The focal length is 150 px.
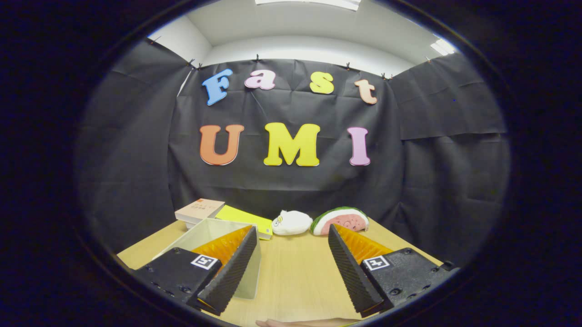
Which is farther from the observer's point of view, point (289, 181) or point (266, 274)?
point (289, 181)

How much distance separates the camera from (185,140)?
2.383ft

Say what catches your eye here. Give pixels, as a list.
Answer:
- tan book [198,211]
- white plush [292,222]
- storage box [210,234]
- yellow book [243,219]
- watermelon-slice plush [340,219]

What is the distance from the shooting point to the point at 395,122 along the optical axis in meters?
0.85

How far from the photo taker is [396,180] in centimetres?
86.3

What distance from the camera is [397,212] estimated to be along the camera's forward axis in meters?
0.87

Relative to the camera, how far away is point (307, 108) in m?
0.82

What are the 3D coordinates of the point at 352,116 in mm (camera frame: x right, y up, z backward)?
(371, 381, -853)

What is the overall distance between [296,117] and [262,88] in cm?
31.5

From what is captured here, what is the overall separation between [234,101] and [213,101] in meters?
0.16

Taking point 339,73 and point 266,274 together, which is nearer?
point 266,274

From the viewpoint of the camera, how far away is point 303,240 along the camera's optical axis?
40.0 cm

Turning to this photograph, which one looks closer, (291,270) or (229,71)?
(291,270)

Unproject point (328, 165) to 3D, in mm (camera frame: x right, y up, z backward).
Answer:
(195, 8, -835)

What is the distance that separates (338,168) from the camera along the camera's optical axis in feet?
2.75

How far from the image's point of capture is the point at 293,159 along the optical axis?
818mm

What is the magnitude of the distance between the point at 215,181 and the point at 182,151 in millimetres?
329

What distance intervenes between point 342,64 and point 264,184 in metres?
1.20
